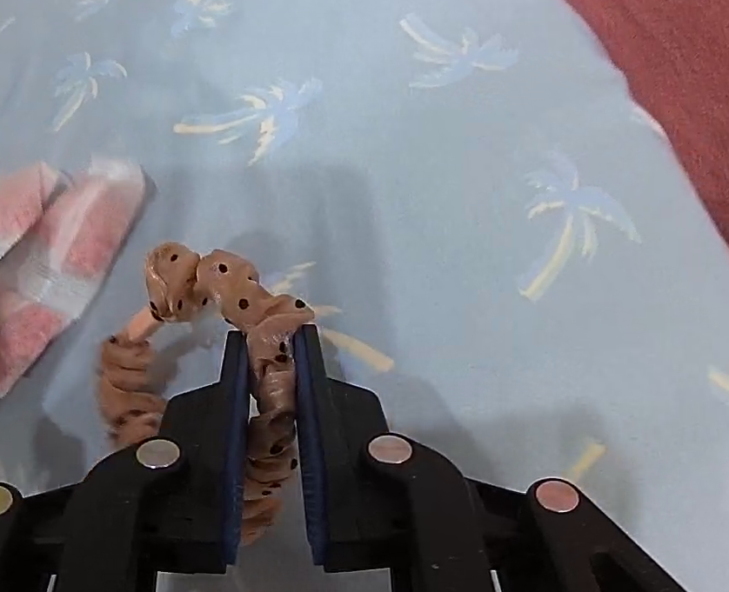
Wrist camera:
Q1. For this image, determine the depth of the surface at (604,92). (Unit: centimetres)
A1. Approximately 18.1 centimetres

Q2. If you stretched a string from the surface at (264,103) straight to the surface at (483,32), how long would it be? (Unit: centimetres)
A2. Approximately 9.4 centimetres

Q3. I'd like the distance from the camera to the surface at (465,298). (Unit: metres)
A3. Approximately 0.155 metres

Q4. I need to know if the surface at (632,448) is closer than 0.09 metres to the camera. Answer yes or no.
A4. No

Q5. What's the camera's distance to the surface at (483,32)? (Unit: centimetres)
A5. Approximately 19.8 centimetres

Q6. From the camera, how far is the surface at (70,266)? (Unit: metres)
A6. Approximately 0.158 metres

